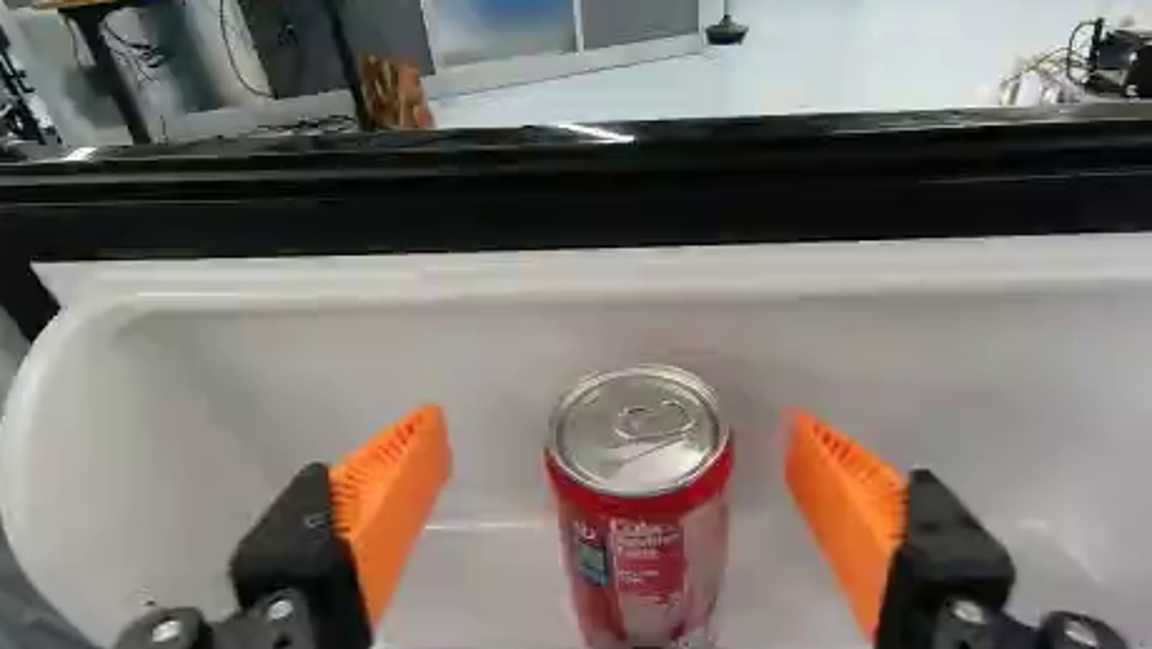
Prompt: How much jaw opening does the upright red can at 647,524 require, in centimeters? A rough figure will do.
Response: ~5 centimeters

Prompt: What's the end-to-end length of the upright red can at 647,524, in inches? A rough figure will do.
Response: ~4 inches

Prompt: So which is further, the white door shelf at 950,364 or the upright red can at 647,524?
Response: the white door shelf

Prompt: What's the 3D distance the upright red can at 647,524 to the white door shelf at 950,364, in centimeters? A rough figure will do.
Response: ~12 centimeters

